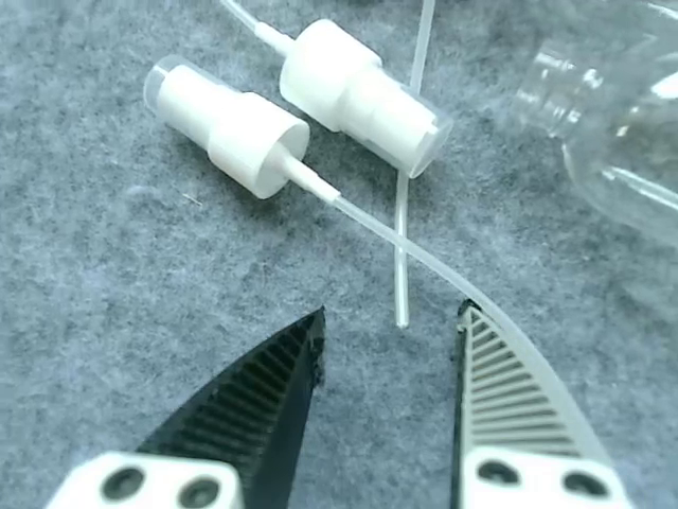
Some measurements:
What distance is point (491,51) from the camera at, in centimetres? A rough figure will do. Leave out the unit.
13
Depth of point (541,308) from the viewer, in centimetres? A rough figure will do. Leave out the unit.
13
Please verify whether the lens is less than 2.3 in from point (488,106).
no
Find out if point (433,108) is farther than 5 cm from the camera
yes
